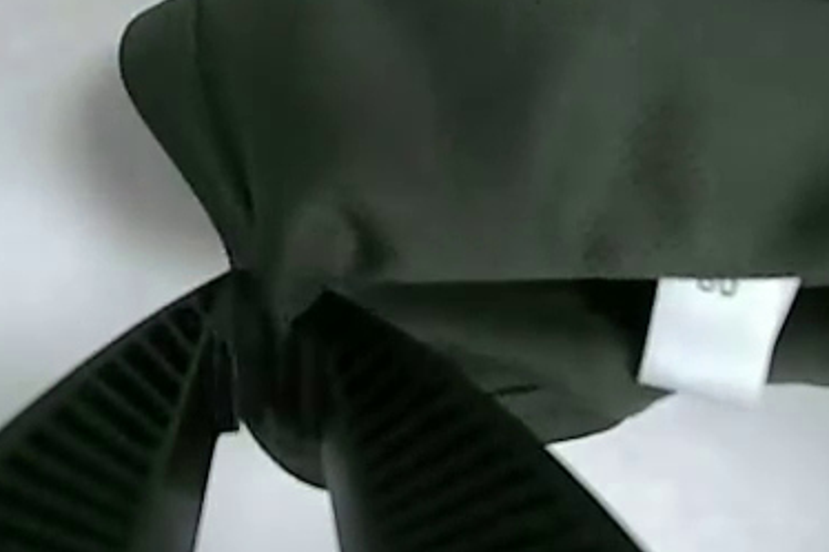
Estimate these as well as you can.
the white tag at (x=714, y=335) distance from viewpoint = 16.4 cm
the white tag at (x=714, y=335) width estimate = 2.0 cm
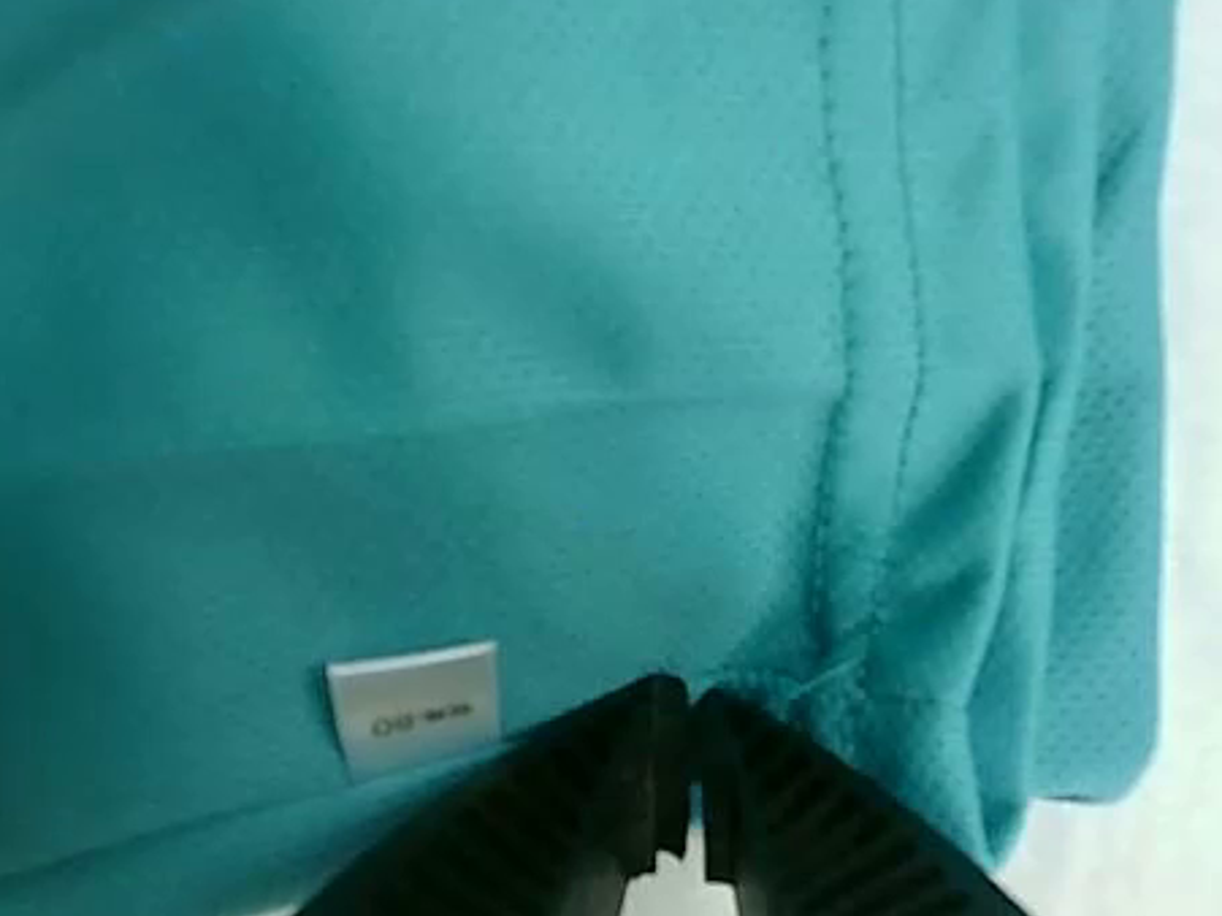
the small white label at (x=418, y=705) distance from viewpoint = 12.3 cm
